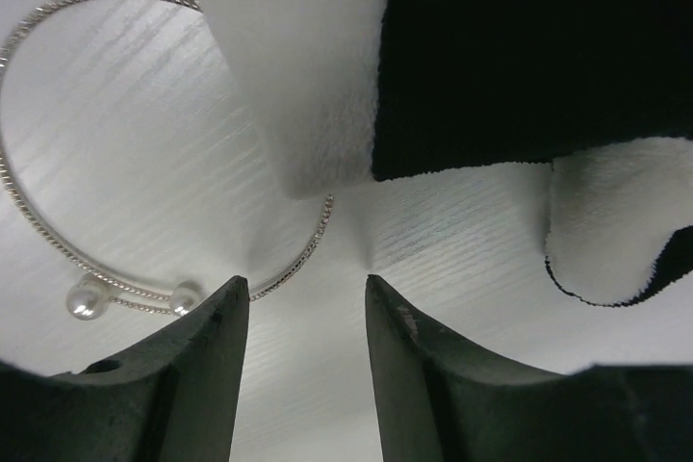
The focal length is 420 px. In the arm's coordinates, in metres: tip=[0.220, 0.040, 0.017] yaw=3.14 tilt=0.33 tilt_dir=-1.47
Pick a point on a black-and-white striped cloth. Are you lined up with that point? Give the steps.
Black-and-white striped cloth: at (522, 87)
Where the gripper would land: (306, 272)
Gap right in the image ≈ 0.036 m
Gap up in the image ≈ 0.081 m
Image right, in the arm's axes = (cos(yaw), sin(yaw)) = (cos(3.14), sin(3.14)) = (-1.000, 0.002)
Image up, in the arm's axes = (-sin(yaw), cos(yaw)) = (-0.002, -1.000)
Move = gap right * image right + gap up * image up = 0.036 * (-1.000, 0.002) + 0.081 * (-0.002, -1.000) = (-0.036, -0.081) m
Goal = tip + move = (0.220, 0.040) + (-0.036, -0.081) = (0.184, -0.041) m
Length of the move = sqrt((-0.036)^2 + (-0.081)^2) = 0.089 m
Lined up (within 0.02 m)? 0.089 >= 0.02, so no
